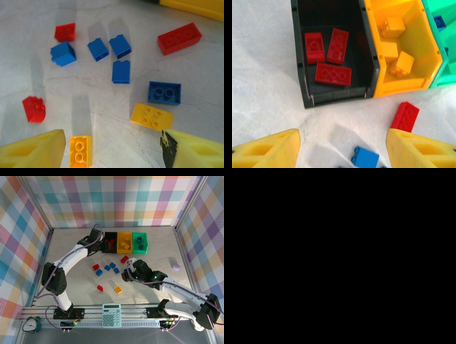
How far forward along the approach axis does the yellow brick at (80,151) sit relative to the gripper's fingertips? 8.2 cm forward.
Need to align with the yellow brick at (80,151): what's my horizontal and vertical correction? Just 5.0 cm left and 12.1 cm down.
